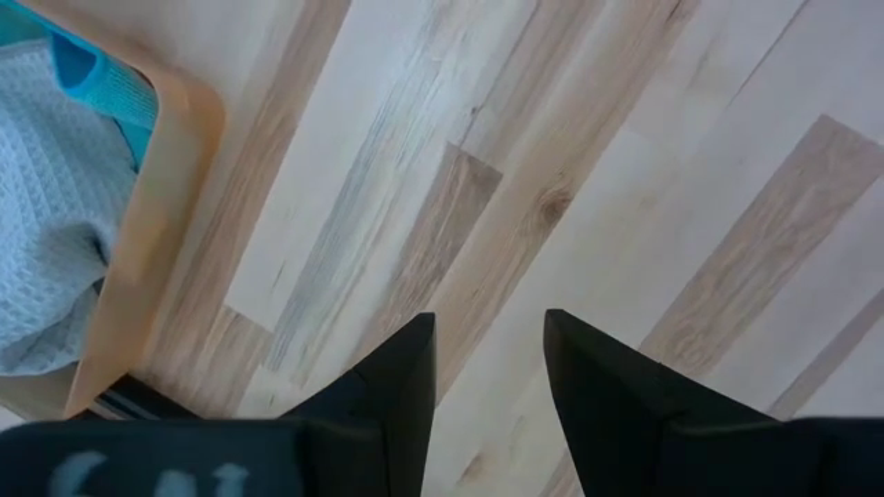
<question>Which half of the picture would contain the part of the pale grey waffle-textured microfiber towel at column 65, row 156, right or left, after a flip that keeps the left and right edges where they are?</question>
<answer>left</answer>
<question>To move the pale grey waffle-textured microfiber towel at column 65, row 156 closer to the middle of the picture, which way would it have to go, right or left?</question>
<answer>right</answer>
